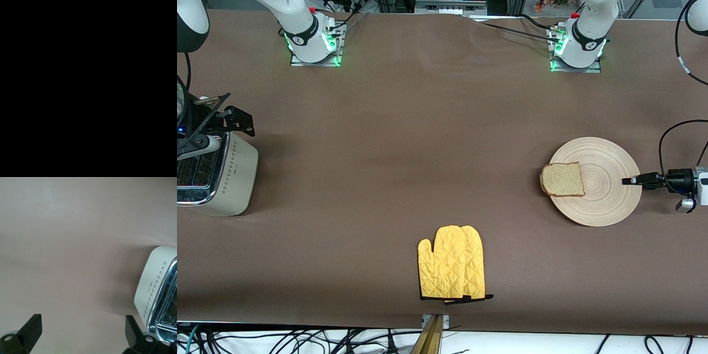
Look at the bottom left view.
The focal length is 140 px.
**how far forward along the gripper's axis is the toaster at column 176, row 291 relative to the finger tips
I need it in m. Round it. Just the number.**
0.20

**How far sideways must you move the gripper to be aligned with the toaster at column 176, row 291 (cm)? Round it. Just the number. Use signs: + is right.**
+23

